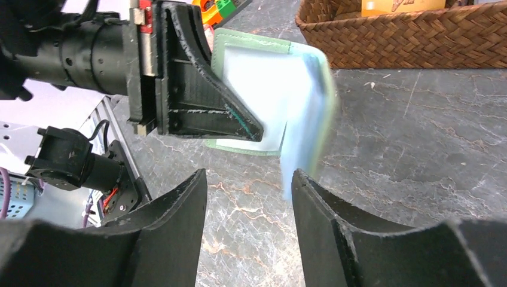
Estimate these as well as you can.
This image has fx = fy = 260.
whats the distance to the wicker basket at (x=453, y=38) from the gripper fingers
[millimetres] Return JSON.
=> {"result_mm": 219}
